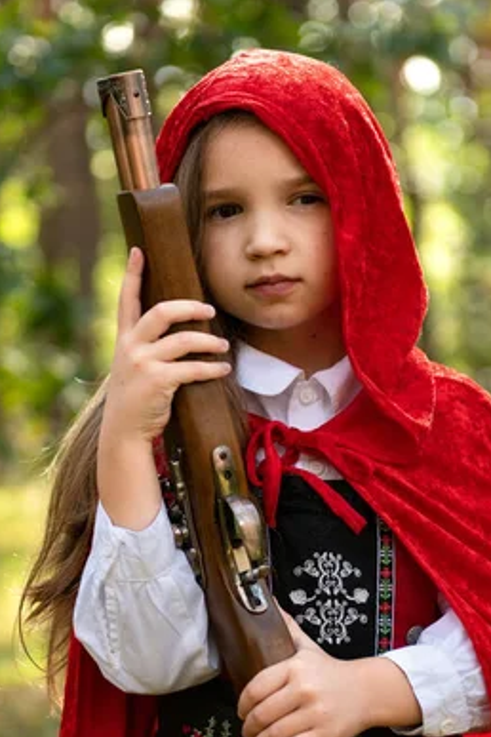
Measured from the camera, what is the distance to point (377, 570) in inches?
84.3

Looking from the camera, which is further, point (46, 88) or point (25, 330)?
point (25, 330)

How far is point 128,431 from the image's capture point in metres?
1.95

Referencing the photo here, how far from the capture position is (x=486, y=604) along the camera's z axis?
209 cm

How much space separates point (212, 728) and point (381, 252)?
720 mm

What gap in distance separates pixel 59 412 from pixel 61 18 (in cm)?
190

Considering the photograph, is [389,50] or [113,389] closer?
[113,389]

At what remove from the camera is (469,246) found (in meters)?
23.0

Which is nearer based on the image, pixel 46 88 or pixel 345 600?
pixel 345 600

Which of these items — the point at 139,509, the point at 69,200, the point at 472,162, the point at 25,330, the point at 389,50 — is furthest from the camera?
the point at 472,162

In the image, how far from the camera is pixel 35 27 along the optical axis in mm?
4566

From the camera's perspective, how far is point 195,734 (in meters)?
2.14

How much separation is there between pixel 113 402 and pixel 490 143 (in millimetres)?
21817

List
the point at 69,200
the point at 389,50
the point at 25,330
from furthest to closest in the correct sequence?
the point at 69,200
the point at 25,330
the point at 389,50

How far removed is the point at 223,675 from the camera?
2.11 m

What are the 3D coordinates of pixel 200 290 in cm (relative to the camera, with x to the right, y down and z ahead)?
(-6, -10, 199)

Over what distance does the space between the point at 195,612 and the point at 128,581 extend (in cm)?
10

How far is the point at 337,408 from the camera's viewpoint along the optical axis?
87.0 inches

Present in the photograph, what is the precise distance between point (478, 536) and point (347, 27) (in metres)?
2.60

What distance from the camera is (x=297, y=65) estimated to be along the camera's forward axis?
213 cm

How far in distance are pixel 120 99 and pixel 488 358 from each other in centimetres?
1827

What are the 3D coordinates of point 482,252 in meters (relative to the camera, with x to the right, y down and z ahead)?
(3.58, -1.75, 22.74)

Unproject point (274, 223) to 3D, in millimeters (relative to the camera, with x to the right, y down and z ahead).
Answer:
(40, -196, 2050)
